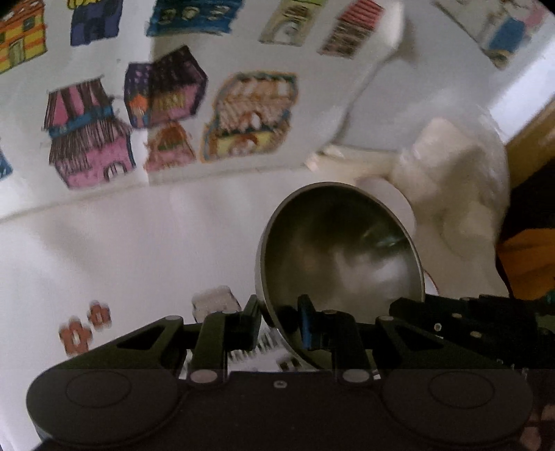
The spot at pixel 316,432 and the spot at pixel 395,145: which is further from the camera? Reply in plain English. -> The spot at pixel 395,145 lies farther out.
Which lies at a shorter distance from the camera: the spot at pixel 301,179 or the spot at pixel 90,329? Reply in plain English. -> Looks like the spot at pixel 90,329.
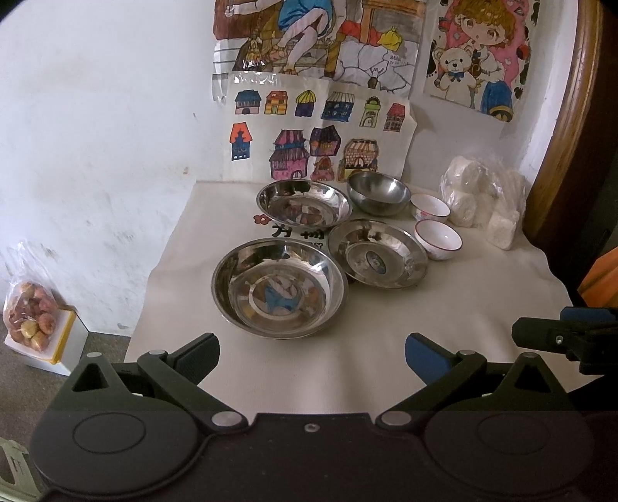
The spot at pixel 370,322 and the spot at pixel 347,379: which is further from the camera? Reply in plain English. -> The spot at pixel 370,322 lies farther out.
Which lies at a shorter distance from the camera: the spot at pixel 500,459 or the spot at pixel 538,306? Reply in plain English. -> Looks like the spot at pixel 500,459.
